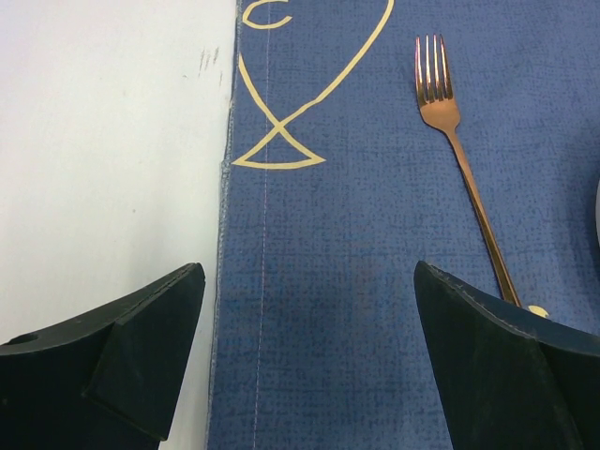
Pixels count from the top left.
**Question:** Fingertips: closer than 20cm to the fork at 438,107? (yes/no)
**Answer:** Yes

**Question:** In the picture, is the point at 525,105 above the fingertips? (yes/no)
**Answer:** Yes

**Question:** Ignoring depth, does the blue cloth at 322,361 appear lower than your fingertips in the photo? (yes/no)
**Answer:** Yes

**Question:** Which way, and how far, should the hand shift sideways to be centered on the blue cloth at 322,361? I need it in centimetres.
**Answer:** Right: 0.7cm

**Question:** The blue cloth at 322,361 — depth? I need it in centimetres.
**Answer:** About 16.6cm

